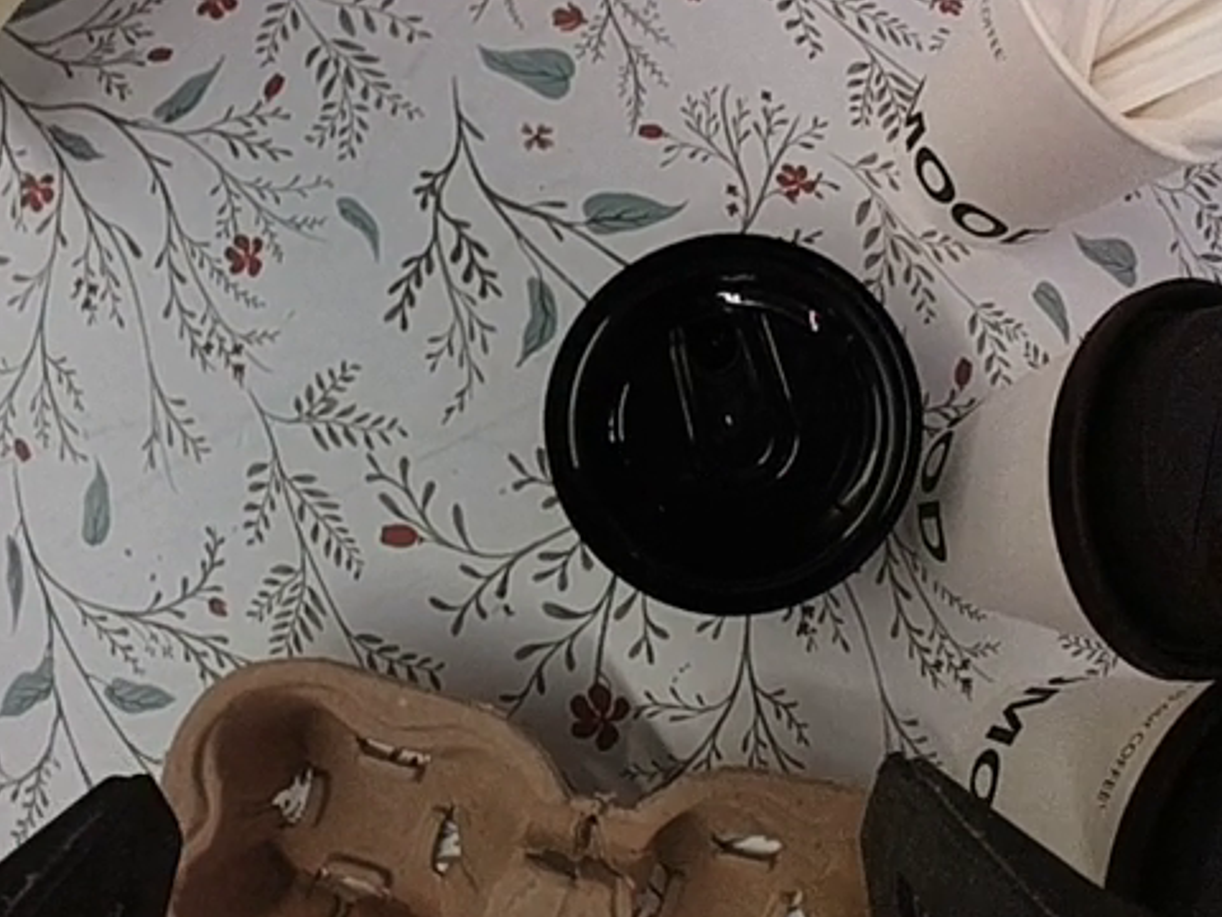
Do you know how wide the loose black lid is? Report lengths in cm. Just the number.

8.9

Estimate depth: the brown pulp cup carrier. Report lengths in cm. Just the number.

23.4

